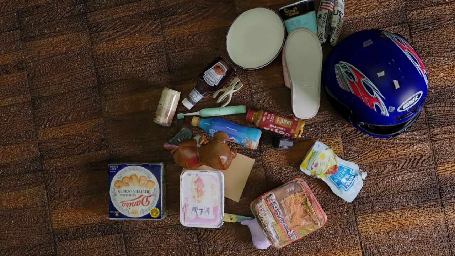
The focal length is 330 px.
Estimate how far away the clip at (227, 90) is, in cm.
103.2
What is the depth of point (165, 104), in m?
1.011
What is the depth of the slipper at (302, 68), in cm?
96.5
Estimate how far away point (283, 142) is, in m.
0.978
